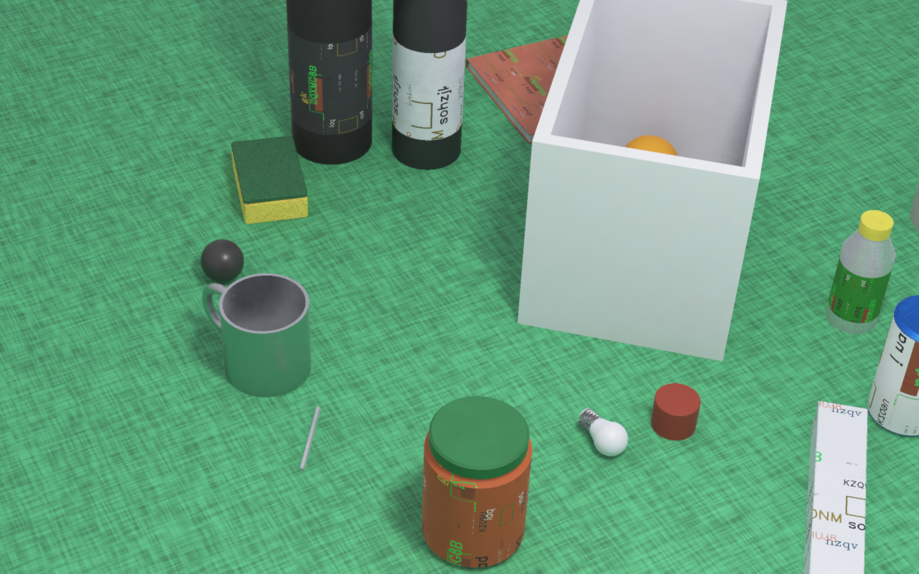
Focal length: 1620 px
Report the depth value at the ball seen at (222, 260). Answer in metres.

Approximately 1.57 meters

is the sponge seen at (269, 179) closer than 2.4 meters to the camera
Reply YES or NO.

YES

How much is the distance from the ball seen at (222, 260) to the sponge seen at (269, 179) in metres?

Approximately 0.14 meters

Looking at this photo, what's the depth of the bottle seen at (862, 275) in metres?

Approximately 1.53 meters

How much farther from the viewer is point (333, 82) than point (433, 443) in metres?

Approximately 0.39 meters

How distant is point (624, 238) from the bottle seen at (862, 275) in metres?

Approximately 0.24 meters

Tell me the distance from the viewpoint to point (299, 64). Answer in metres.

Approximately 1.67 meters

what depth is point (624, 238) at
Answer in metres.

Approximately 1.47 meters

